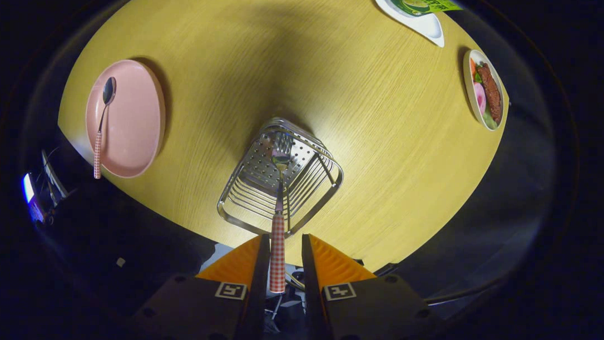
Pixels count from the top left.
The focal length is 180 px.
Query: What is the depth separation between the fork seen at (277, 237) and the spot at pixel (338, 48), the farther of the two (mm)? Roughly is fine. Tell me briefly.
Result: 37mm farther.
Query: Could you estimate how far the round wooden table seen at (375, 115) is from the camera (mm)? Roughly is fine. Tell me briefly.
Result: 212mm, roughly.
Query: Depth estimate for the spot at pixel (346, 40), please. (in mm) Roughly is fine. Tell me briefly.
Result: 167mm.
